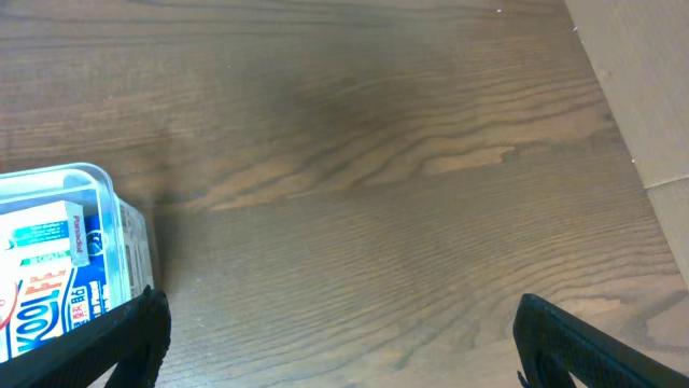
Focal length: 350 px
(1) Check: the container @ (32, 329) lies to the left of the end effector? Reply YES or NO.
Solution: YES.
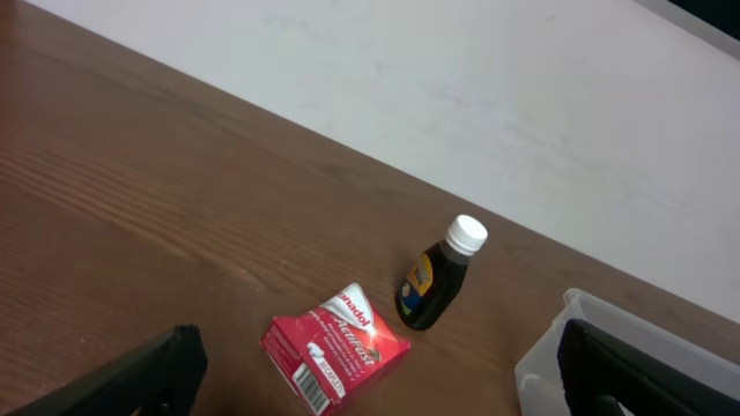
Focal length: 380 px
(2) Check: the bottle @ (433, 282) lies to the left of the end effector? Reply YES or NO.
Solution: NO.
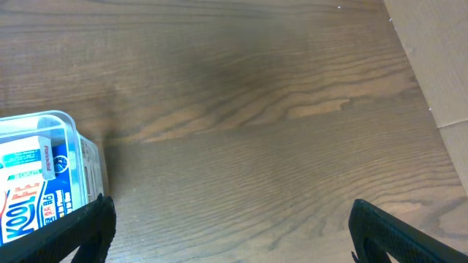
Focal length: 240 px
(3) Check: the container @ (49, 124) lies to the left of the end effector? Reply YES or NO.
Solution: YES.
